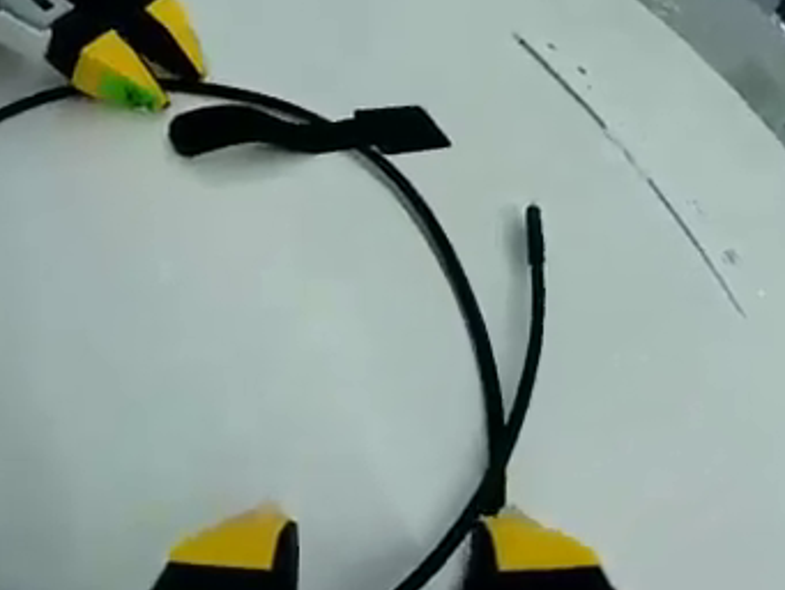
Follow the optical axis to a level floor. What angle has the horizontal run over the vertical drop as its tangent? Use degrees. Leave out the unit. 37
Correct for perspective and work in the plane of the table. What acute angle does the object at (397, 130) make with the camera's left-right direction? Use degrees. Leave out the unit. 32
